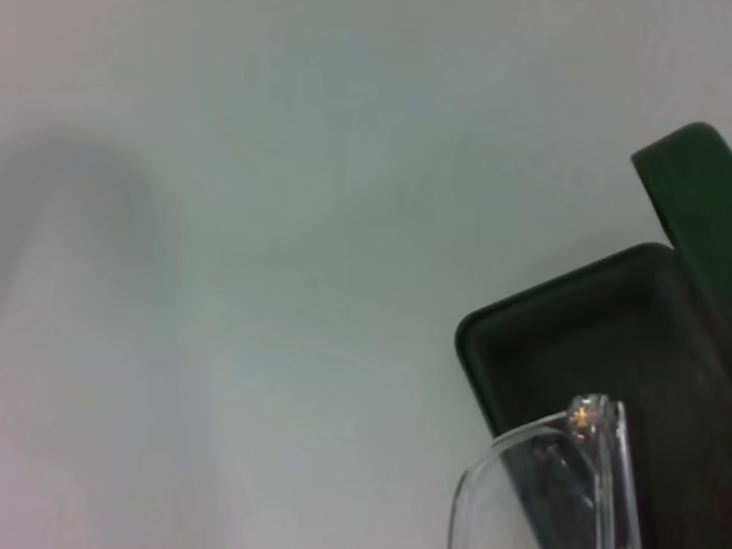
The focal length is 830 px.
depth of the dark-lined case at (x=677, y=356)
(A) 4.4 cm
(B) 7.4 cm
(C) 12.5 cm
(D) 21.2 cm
(D) 21.2 cm
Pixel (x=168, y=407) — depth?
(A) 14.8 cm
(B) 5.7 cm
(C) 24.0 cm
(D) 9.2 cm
(C) 24.0 cm
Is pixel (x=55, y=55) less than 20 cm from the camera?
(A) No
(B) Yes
(A) No
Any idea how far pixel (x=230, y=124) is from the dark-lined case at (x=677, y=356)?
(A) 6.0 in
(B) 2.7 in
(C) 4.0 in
(A) 6.0 in
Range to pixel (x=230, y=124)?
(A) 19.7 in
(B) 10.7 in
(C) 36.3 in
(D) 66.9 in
(B) 10.7 in
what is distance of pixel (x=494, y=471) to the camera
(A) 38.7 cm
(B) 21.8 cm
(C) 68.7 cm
(B) 21.8 cm
